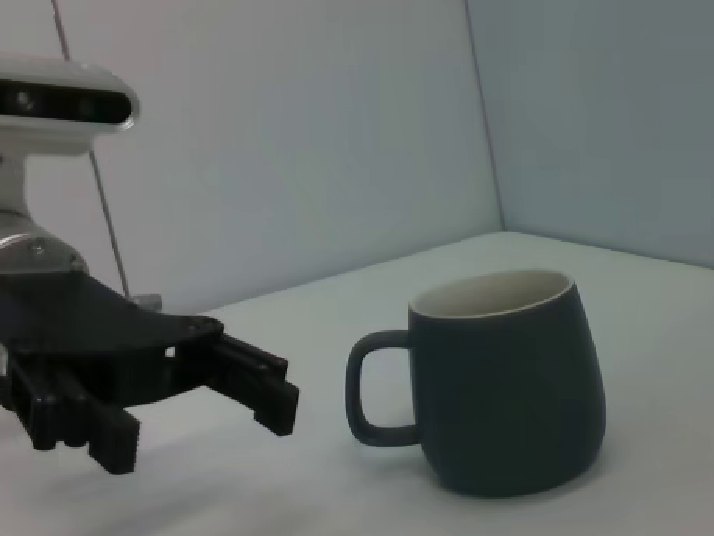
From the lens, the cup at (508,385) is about 17 inches away.
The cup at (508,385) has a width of 5 inches.
